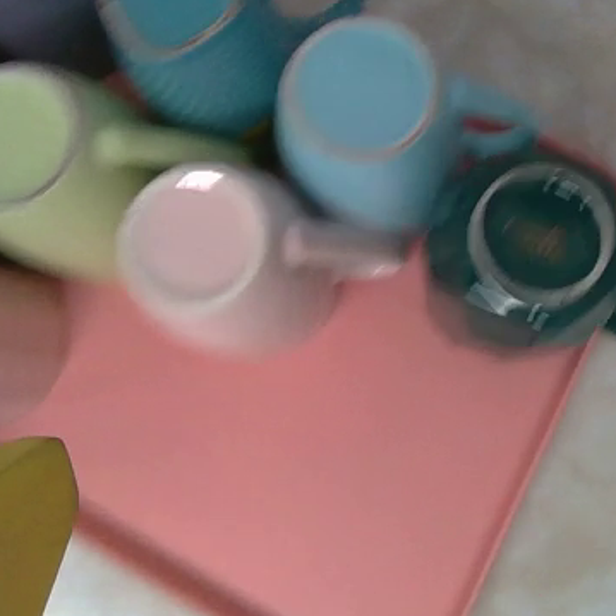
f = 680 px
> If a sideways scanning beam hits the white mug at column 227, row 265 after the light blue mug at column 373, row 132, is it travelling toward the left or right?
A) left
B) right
A)
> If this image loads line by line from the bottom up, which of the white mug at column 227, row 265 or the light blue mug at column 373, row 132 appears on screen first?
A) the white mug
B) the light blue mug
A)
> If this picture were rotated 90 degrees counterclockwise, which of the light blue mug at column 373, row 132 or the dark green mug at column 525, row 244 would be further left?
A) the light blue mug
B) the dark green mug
A)
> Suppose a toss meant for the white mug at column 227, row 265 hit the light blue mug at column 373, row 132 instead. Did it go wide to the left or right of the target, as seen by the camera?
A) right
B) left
A)
